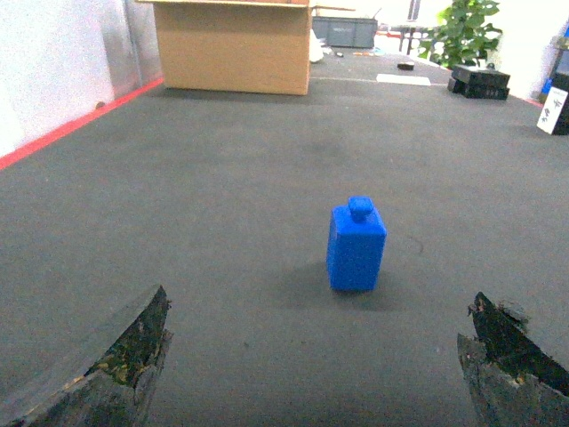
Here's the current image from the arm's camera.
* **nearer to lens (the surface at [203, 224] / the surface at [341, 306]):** surface at [341, 306]
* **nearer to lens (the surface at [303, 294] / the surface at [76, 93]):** surface at [303, 294]
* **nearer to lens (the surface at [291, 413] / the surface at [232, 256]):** surface at [291, 413]
